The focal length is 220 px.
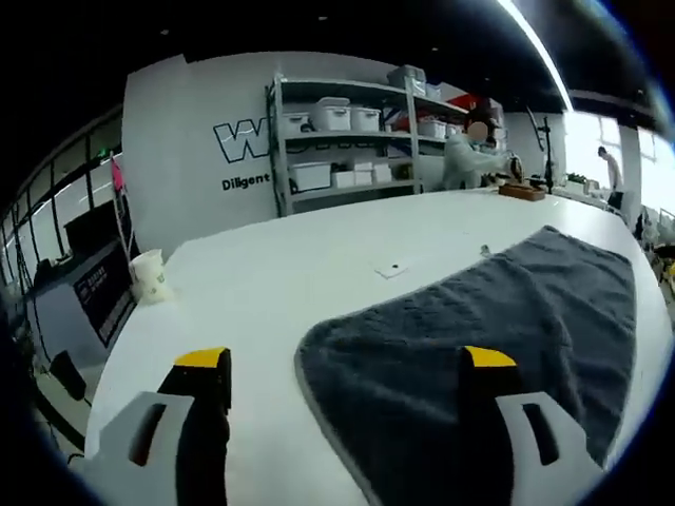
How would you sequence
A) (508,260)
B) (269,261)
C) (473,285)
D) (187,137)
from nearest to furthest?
1. (473,285)
2. (508,260)
3. (269,261)
4. (187,137)

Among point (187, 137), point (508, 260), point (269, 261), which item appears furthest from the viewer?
point (187, 137)

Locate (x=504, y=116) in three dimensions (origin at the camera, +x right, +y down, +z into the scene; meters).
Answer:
(4.273, -3.576, 3.829)

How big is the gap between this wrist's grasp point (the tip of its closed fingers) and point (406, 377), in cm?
8.0

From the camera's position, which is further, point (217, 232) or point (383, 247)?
point (217, 232)

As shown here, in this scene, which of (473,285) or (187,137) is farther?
(187,137)

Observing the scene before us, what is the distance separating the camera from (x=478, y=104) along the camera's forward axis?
138.49 inches

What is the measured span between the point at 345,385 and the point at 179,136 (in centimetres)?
257.6

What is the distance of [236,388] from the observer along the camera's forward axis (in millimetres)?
161

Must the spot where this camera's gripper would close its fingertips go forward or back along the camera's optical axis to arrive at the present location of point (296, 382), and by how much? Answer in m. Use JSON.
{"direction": "forward", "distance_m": 0.047}

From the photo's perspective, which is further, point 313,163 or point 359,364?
point 313,163

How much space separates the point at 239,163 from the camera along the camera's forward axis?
2081 millimetres

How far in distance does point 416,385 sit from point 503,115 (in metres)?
6.716

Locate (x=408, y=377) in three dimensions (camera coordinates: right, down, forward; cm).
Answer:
(5.4, 10.0, 15.3)

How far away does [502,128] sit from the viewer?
129.29 inches

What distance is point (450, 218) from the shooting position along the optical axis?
618 mm

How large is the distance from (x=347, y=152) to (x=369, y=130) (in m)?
0.667

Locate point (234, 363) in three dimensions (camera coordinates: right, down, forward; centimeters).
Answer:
(-11.1, 11.4, 19.2)

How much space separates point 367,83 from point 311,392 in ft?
8.221

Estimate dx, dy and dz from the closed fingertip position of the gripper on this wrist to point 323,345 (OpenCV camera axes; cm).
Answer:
(-1.5, 3.8, 7.6)

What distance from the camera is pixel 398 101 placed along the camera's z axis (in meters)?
2.442

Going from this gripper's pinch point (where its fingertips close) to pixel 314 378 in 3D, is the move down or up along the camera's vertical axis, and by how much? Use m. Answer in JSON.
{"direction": "down", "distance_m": 0.054}

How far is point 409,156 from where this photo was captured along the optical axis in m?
2.970

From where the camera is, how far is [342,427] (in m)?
0.121

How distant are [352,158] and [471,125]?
169.9 cm

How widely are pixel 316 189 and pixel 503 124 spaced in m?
4.681

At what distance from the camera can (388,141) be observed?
2795 mm
